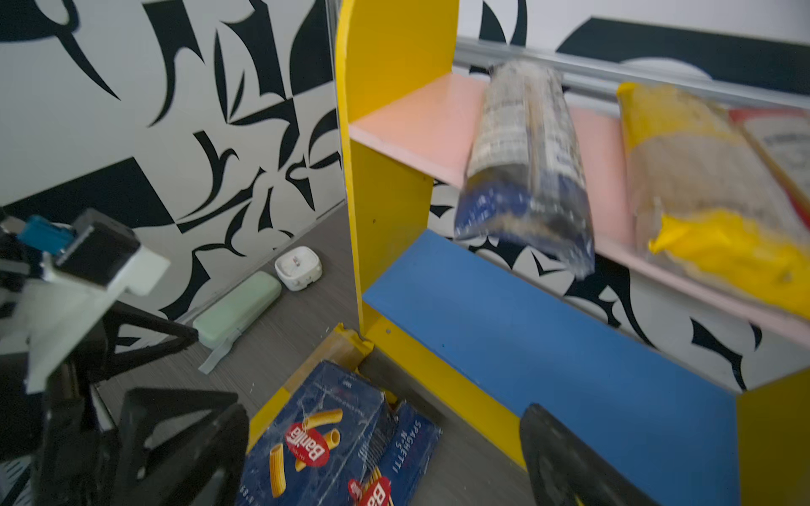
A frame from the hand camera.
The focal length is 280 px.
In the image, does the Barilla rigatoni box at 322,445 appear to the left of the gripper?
yes
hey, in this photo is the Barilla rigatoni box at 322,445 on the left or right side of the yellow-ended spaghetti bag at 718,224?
left
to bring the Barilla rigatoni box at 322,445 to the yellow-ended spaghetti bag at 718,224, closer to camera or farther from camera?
closer
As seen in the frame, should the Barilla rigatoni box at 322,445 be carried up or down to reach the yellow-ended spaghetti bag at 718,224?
up
